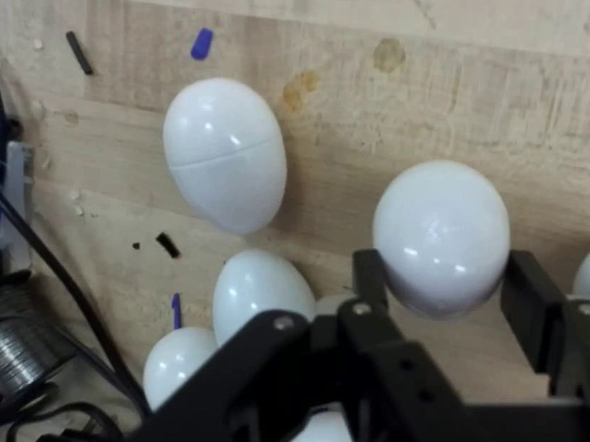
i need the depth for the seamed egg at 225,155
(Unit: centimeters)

About 20.0 centimeters

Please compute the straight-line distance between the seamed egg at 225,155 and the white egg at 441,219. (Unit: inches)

About 3.5 inches

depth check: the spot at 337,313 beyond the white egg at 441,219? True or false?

False

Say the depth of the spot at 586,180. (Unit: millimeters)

About 180 millimeters

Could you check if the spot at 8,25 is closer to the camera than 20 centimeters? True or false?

False

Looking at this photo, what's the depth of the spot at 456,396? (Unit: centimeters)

About 8.6 centimeters

